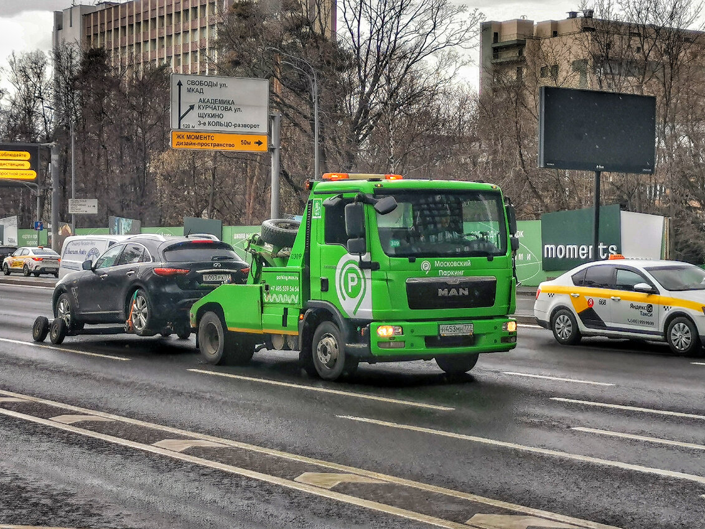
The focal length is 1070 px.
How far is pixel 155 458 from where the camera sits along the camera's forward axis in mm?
8011

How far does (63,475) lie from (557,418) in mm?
4645

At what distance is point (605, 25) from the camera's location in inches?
1740

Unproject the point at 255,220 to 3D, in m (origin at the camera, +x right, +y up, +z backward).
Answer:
(-5.71, 2.62, -62.92)

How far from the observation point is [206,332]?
14611mm

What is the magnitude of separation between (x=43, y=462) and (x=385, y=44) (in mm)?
38871

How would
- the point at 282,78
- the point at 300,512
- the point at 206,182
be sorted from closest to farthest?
the point at 300,512 < the point at 282,78 < the point at 206,182

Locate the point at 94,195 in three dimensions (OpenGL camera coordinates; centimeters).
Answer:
(-1828, 487, -7575)

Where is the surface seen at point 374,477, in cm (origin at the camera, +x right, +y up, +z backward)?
(15, -145, -728)

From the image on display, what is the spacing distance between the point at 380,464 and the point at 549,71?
41616 millimetres

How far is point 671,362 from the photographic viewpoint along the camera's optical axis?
14717mm

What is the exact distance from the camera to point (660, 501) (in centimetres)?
658

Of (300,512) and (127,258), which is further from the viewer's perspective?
(127,258)

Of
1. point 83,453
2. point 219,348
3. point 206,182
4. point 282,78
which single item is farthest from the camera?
point 206,182

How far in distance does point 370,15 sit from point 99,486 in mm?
39860

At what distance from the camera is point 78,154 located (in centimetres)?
7700

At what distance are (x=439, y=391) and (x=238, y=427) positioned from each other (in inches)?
120

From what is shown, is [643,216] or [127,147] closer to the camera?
[643,216]

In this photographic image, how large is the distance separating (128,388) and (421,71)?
3471 cm

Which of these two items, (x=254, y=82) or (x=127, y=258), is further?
(x=254, y=82)

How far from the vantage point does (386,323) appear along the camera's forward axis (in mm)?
11689

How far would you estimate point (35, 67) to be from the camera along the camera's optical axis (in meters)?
79.6

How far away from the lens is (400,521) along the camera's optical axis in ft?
19.9
